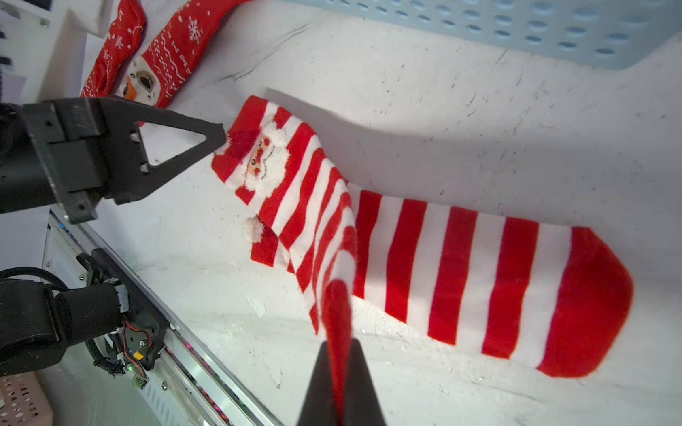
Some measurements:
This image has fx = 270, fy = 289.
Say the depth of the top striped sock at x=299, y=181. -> The distance between the lens and the top striped sock at x=299, y=181 is 0.207 m.
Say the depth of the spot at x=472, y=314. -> The distance between the lens and the spot at x=472, y=314 is 0.165 m.
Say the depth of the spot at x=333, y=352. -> The distance between the lens and the spot at x=333, y=352 is 0.084 m.
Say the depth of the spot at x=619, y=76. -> The distance between the lens and the spot at x=619, y=76 is 0.139 m.
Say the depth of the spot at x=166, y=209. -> The distance between the lens and the spot at x=166, y=209 is 0.334 m.
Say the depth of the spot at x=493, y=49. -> The distance between the lens and the spot at x=493, y=49 is 0.164 m.
